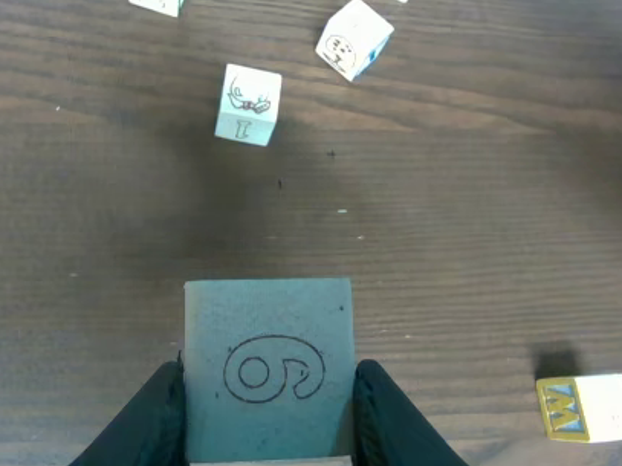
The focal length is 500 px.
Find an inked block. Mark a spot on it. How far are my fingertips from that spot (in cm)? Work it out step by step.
Where the fingertips would meet: pixel (262, 391), depth ≈ 9.5 cm
Inked block: pixel (251, 84), depth ≈ 26.1 cm
Forward = object depth - fingertip depth = 26.1 - 9.5 = 16.6 cm
Right of the fingertips ≈ -0.7 cm
Down from the fingertips ≈ -10.2 cm
Total distance = sqrt(forward^2 + right^2 + down^2) = sqrt(16.6^2 + (-0.7)^2 + (-10.2)^2) = 19.5 cm
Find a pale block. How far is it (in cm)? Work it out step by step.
Position in the image: (590, 414)
Opposite edges: (587, 375), (591, 442)
Apparent span = sqrt((591 - 587)^2 + (442 - 375)^2) = 67 px
Actual span ≈ 3.1 cm
Depth = focal length * actual span / apparent span = 500 * 3.1 / 67 = 23.1 cm
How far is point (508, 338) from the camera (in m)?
0.274
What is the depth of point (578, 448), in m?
0.260
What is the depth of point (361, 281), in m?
0.268
